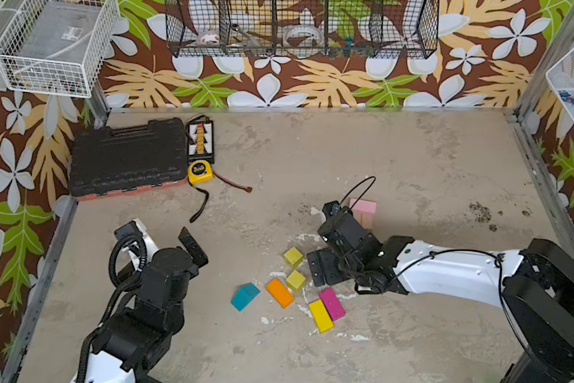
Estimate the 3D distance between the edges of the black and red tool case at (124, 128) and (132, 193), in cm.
19.8
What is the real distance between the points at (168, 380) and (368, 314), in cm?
39.8
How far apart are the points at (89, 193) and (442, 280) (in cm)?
80.5
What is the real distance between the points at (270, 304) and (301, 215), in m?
0.219
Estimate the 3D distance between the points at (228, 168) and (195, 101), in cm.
26.9
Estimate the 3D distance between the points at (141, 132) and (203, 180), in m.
0.220
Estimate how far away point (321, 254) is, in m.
0.820
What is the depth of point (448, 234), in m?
0.988
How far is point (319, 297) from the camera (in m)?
0.896
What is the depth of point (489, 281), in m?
0.509
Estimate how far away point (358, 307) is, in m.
0.887
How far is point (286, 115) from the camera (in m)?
1.221
